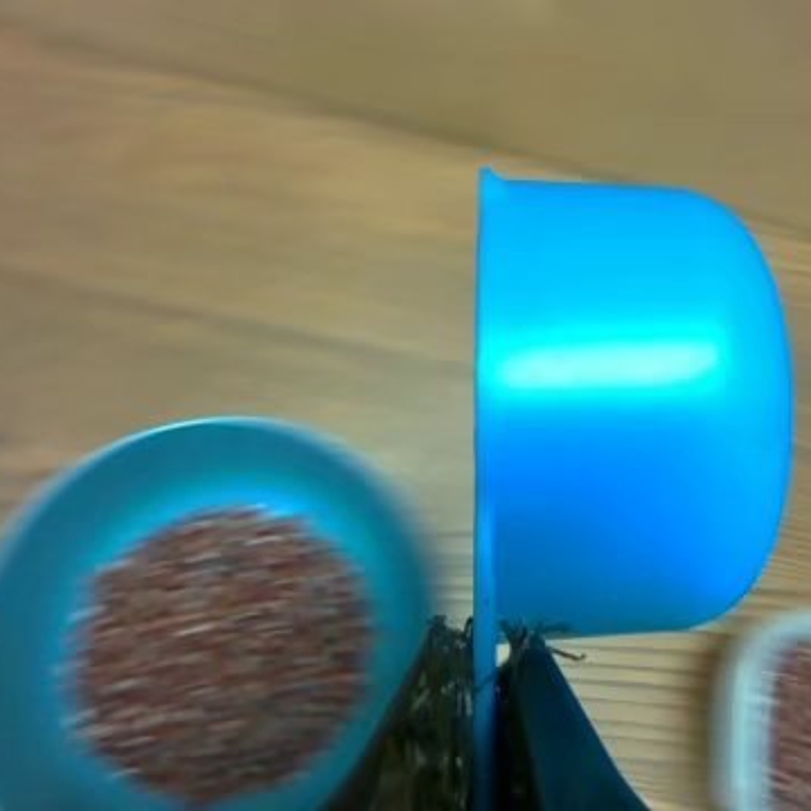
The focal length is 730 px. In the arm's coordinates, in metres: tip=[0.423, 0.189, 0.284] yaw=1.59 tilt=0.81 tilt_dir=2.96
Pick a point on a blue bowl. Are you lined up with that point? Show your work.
Blue bowl: at (226, 460)
Going straight down, the gripper lands at: (387, 672)
Error right in the picture ≈ -0.075 m
Error up in the picture ≈ 0.084 m
Picture right, in the arm's axes = (cos(yaw), sin(yaw)) = (cos(1.59), sin(1.59)) = (-0.019, 1.000)
Picture up, in the arm's axes = (-sin(yaw), cos(yaw)) = (-1.000, -0.019)
Move = error right · picture right + error up · picture up = -0.075 · (-0.019, 1.000) + 0.084 · (-1.000, -0.019) = (-0.083, -0.077) m
New position = tip + move = (0.423, 0.189) + (-0.083, -0.077) = (0.340, 0.112) m
Distance to move = √((-0.083)² + (-0.077)²) = 0.113 m
Lined up (within 0.02 m)? 0.113 ≥ 0.02, so no
